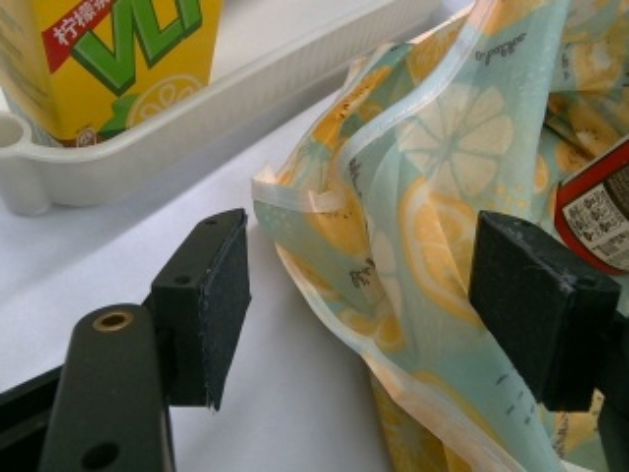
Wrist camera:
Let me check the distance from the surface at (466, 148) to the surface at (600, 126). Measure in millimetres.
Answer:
203 mm
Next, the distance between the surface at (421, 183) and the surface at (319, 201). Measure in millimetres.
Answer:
37 mm
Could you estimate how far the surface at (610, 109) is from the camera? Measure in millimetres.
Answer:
263 mm
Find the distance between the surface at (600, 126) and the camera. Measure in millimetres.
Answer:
270 mm
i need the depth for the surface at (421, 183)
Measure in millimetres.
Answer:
118 mm
